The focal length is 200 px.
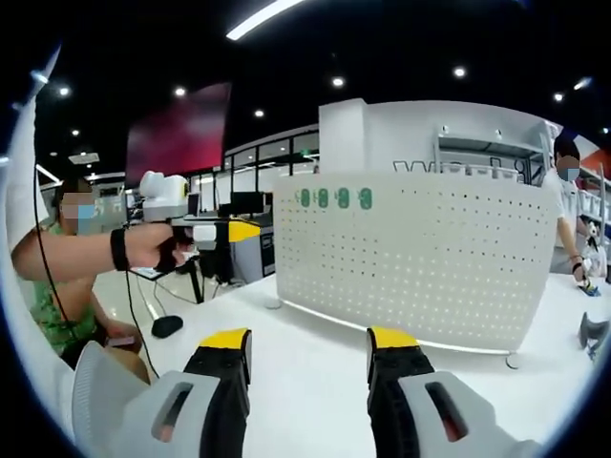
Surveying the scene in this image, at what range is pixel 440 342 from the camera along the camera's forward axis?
34.1cm

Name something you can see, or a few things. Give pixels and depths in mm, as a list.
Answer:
- plate (420, 258): 356 mm
- green hooks (344, 197): 433 mm

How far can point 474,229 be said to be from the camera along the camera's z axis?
0.283 metres

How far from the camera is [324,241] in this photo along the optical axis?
48.2cm

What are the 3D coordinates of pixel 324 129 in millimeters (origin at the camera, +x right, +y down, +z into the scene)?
(227, -1606, 2720)

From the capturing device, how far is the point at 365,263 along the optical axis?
0.429 meters

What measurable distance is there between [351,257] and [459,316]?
28.5 cm

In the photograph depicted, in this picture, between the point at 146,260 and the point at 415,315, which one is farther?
the point at 415,315

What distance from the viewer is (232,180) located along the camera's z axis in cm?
491.7

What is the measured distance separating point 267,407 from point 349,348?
223mm

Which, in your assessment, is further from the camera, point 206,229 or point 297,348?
point 297,348

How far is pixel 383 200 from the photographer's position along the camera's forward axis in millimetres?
383

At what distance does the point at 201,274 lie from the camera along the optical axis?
2657mm

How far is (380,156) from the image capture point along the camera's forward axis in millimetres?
2593

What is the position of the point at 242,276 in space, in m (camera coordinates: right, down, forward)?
(-0.869, 0.526, 2.529)

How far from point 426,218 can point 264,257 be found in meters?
2.234

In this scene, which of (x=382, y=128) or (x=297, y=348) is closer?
(x=297, y=348)

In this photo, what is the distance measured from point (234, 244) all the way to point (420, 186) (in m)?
2.493
